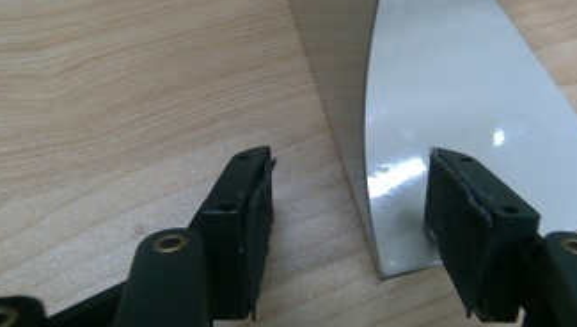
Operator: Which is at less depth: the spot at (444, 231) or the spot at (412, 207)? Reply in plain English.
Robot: The spot at (444, 231) is nearer the lens.
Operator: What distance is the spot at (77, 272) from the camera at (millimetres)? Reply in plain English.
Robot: 104 mm from the camera.
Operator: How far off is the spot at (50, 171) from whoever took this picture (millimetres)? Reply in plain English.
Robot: Depth: 120 mm.
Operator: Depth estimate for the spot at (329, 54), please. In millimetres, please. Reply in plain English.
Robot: Around 113 mm.
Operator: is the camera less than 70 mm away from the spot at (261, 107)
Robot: No
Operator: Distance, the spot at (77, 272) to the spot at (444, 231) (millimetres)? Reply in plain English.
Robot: Looks like 93 mm.
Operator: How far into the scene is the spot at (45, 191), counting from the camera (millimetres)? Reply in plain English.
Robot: 116 mm from the camera.
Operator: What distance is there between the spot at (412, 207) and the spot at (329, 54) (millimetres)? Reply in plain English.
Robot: It comes to 51 mm.
